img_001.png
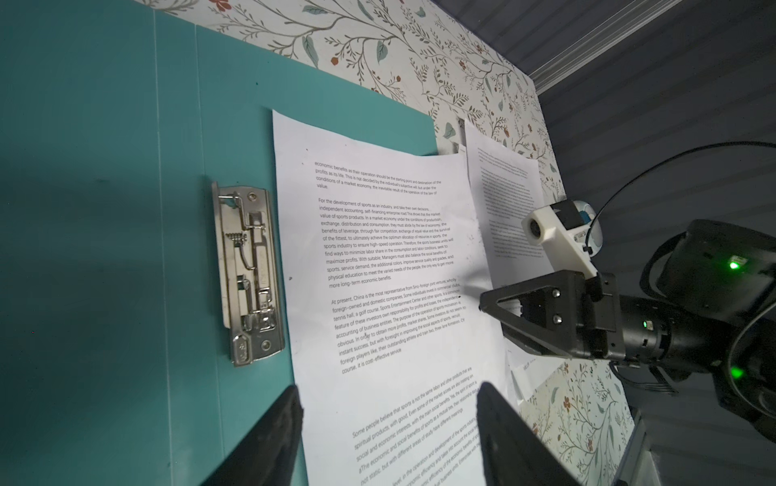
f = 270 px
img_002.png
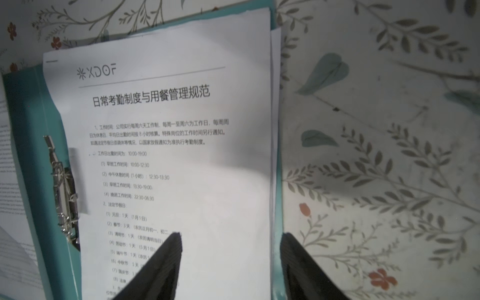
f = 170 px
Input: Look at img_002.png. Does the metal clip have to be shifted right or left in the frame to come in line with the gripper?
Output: Right.
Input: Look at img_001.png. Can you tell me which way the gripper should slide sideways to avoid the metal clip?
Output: Right.
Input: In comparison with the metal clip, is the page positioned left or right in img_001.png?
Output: Right.
